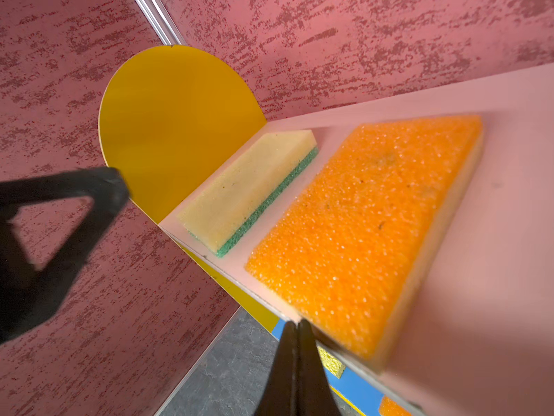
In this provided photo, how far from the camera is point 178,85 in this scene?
0.270m

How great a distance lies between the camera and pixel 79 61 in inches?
17.43

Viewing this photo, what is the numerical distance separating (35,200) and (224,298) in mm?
657

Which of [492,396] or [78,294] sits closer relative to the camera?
[492,396]

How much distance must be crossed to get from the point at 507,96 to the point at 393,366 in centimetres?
16.0

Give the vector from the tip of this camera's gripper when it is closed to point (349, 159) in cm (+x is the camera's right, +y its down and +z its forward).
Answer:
(3.7, -7.6, 4.2)

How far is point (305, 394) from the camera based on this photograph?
61 millimetres

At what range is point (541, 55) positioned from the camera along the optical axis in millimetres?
167

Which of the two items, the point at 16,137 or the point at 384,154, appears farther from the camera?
the point at 16,137

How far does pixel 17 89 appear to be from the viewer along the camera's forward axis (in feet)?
1.332

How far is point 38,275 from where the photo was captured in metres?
0.113

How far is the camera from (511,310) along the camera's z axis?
0.229 ft

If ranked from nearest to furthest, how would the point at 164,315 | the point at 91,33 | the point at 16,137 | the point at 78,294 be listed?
the point at 16,137, the point at 91,33, the point at 78,294, the point at 164,315

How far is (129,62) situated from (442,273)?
0.305 metres

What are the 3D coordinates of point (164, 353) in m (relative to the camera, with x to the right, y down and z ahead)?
(-0.288, 0.352, 0.633)

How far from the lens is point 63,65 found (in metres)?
0.432

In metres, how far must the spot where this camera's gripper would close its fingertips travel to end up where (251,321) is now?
0.587

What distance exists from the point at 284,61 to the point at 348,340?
14.57 inches

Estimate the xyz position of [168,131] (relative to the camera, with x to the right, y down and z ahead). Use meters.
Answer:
(-0.121, -0.080, 0.270)

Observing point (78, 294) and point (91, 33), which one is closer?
point (91, 33)

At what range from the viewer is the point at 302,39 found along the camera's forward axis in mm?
303

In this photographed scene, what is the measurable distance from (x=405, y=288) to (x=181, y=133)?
275 mm

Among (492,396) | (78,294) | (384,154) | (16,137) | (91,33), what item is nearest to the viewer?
(492,396)

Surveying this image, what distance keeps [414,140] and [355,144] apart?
0.035 m

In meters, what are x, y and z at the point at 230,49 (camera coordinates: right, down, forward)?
(-0.081, -0.265, 0.420)

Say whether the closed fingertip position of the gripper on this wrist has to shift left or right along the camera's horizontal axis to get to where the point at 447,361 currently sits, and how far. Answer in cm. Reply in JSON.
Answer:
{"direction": "right", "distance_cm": 4.7}

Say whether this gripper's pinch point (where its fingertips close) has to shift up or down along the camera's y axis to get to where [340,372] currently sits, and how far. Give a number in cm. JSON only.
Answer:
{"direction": "down", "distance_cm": 15.5}
